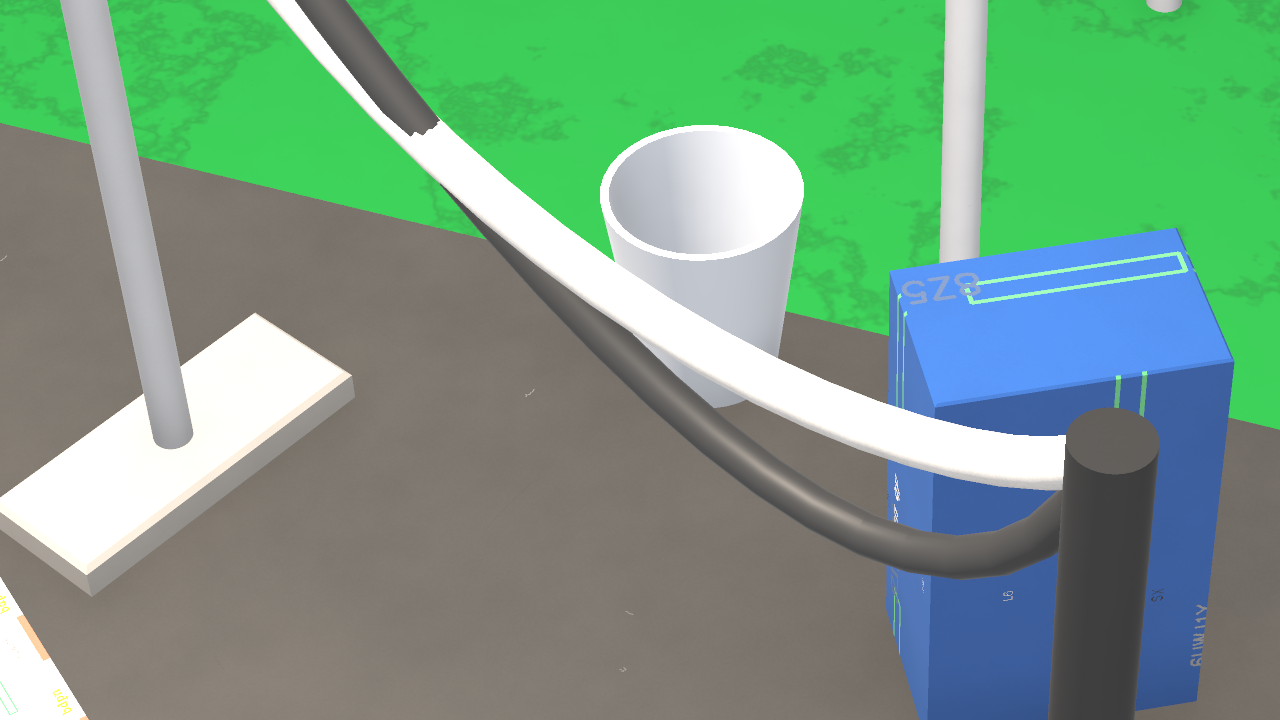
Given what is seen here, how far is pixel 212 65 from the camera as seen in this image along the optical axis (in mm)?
2600

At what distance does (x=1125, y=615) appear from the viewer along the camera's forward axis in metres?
0.811

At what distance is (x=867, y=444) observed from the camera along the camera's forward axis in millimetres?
844

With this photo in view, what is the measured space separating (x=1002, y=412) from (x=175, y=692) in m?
0.305

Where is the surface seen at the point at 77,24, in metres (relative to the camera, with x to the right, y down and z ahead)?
(-0.173, -0.103, 1.019)

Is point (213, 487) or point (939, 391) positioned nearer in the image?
point (939, 391)

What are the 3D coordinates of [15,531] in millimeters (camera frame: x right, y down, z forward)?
(-214, 59, 1135)

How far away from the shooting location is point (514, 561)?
3.691ft

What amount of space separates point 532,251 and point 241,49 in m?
1.744

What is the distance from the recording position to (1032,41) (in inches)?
101.37

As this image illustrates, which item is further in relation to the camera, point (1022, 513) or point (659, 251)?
point (659, 251)

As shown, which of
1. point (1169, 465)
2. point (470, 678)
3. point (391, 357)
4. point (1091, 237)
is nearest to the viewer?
point (1169, 465)

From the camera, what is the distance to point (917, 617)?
3.410 ft

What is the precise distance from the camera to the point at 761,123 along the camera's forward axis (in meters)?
2.519

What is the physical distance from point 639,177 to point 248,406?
15.9cm

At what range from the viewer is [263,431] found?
1154mm

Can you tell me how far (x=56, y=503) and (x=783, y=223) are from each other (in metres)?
0.267
